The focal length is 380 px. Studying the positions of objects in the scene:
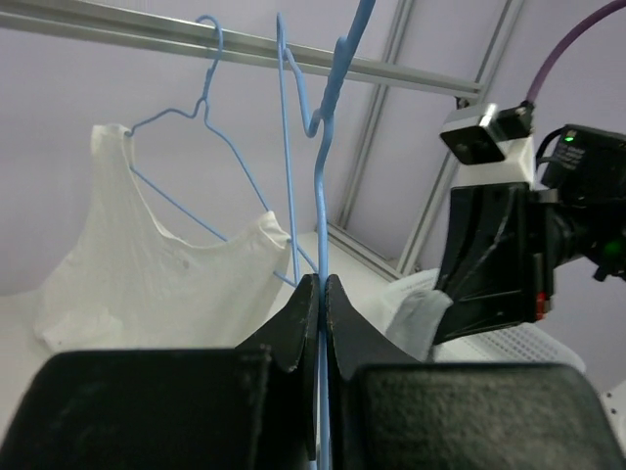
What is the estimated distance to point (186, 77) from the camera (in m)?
0.685

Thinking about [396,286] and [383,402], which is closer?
[383,402]

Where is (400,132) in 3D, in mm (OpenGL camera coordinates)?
(220, 274, -1017)

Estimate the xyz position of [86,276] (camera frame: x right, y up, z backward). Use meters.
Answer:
(-0.356, -0.063, -0.582)

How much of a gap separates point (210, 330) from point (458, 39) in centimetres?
80.7

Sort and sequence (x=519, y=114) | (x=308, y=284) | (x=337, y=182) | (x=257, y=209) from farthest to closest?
(x=337, y=182) > (x=257, y=209) > (x=519, y=114) > (x=308, y=284)

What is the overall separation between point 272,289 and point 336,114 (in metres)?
0.693

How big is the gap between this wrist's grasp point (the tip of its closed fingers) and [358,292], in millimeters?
804

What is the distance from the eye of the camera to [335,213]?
1200 millimetres

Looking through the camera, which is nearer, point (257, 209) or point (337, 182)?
point (257, 209)

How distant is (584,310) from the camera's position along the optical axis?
2.512 ft

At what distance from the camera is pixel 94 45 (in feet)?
1.872

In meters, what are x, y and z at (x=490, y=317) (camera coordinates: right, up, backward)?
(0.120, -0.057, -0.264)

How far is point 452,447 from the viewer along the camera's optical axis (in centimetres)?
2.9

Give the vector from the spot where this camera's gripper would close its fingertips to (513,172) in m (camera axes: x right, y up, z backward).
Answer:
(0.139, 0.064, -0.122)

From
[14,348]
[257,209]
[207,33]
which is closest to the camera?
[207,33]

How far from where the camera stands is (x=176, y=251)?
48.3cm

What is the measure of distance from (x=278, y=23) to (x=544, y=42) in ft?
1.658

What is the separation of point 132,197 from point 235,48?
24.2 centimetres

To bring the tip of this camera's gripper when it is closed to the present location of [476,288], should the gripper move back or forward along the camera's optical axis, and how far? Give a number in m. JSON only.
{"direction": "forward", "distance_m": 0.109}

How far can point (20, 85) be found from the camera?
53.7 centimetres

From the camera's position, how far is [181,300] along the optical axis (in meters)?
0.491

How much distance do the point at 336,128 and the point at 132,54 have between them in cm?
53.4

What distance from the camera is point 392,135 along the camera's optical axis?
1.036 metres

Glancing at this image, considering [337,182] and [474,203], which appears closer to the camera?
[474,203]

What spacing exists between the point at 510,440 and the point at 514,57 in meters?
0.906

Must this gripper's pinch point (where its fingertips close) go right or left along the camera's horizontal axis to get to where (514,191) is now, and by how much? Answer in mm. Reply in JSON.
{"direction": "right", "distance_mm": 134}
